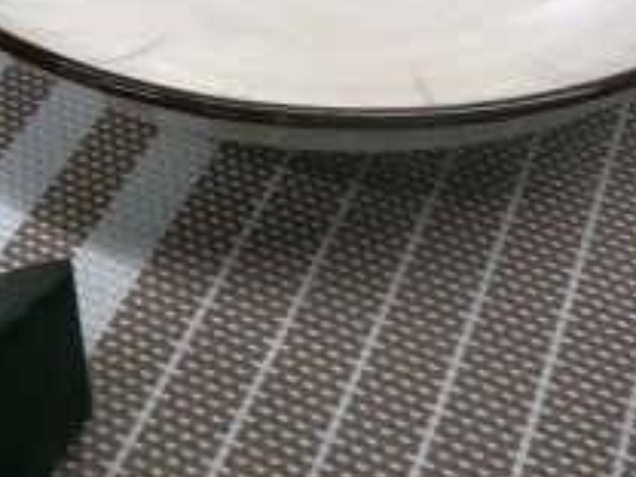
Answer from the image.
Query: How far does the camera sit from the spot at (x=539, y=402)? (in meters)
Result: 0.094
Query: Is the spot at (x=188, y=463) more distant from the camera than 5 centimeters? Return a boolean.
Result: true
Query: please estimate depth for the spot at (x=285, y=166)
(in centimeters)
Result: 11.4
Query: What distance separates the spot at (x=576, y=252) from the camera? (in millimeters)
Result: 104
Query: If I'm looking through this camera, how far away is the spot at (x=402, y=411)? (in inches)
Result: 3.7
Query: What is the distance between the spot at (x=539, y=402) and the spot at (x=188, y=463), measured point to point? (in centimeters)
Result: 5.0
